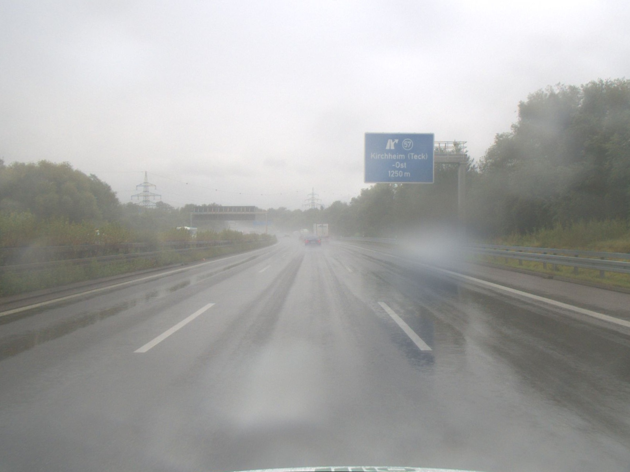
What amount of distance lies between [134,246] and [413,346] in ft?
95.0

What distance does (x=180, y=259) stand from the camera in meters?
33.8

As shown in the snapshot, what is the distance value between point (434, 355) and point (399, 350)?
2790 millimetres

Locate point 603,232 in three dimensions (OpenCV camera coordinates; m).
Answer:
(15.16, -0.17, 32.99)

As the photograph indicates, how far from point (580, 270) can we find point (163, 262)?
18.5 metres

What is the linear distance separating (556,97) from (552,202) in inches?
392

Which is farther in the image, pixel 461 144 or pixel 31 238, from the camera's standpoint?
pixel 461 144

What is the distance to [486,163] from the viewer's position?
48590mm

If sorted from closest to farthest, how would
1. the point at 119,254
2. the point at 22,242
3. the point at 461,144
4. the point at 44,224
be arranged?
the point at 22,242 < the point at 44,224 < the point at 119,254 < the point at 461,144

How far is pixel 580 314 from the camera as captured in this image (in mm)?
12356

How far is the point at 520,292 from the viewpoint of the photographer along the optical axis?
56.0 ft

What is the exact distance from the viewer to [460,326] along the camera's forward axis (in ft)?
162

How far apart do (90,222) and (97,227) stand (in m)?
0.34

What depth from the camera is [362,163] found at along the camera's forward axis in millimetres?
49645

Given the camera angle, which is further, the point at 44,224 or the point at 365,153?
the point at 365,153

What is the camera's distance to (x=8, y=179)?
13059 millimetres

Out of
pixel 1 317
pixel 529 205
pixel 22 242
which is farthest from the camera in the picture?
pixel 529 205

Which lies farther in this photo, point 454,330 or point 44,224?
point 454,330

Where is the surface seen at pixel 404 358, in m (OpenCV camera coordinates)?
(6.96, 9.17, 49.57)

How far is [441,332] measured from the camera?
49593 mm

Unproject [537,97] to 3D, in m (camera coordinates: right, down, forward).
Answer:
(20.32, -12.05, 57.38)

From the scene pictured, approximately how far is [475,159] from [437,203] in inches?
171

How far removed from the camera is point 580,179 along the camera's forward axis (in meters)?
50.1
